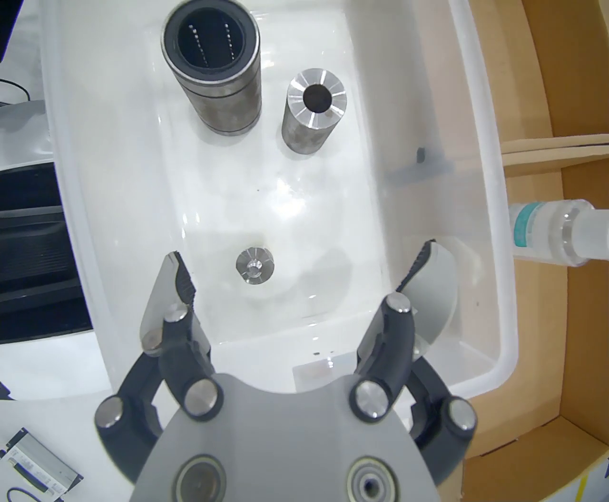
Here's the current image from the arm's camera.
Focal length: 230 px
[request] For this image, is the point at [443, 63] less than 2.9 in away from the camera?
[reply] no
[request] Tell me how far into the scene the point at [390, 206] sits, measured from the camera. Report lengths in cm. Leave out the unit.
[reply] 18.9
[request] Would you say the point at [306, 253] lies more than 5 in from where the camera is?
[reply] yes
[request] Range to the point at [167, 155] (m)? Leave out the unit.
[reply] 0.176
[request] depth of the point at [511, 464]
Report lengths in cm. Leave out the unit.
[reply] 21.0
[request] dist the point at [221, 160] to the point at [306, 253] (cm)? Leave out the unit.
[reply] 10.2
